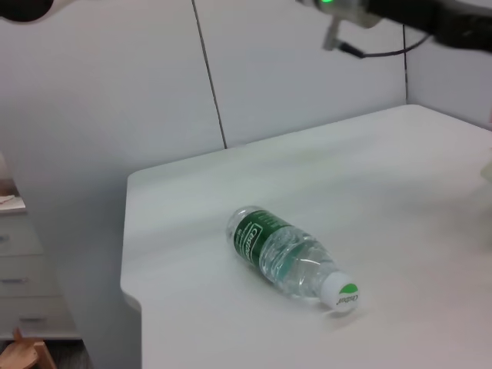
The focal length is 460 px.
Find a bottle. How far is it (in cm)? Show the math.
Position in the image: (290, 259)
Edge pixels: (273, 284), (313, 237)
Apparent size = sqrt((313 - 273)**2 + (284 - 237)**2) = 62 px
Physical size ~ 6.1 cm
Depth = focal length * physical size / apparent size = 460 * 6.1 / 62 = 45.3 cm
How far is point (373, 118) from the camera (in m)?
0.95
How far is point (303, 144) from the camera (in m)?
0.88
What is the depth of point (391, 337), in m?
0.39
